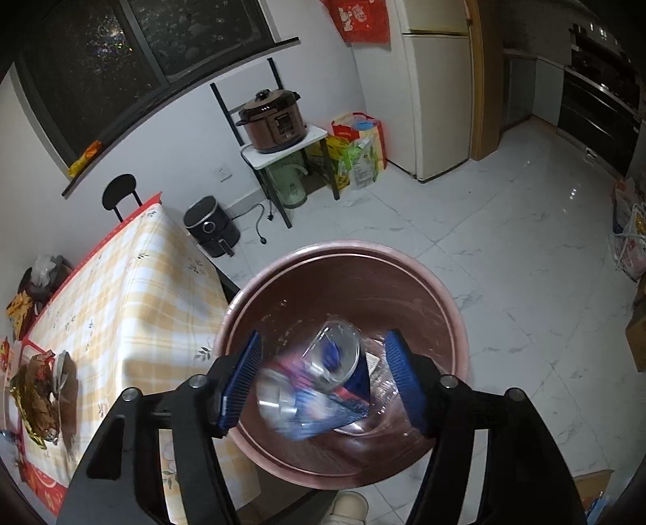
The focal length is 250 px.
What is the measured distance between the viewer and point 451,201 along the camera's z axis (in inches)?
46.35

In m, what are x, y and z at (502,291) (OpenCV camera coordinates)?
(0.769, 0.096, 0.844)

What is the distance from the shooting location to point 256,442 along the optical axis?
0.619ft

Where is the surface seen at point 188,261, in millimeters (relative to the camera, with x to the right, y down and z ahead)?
(-245, -14, 413)

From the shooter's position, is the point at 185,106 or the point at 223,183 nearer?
the point at 185,106

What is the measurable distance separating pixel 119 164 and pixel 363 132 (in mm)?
1379

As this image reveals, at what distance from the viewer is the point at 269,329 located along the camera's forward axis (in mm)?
305

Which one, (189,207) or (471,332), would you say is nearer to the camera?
(471,332)

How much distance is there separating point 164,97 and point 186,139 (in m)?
0.292

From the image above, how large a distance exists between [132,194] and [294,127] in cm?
98.6

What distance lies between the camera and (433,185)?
1275 millimetres

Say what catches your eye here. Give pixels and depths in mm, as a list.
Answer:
- bin [444,307]: 216 mm

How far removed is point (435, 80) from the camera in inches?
32.38

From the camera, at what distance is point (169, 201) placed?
49.11 inches

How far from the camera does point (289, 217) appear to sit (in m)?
1.412

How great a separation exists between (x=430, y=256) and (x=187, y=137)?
137.3cm

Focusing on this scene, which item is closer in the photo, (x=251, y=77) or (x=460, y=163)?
(x=251, y=77)

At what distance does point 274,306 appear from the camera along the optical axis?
303mm
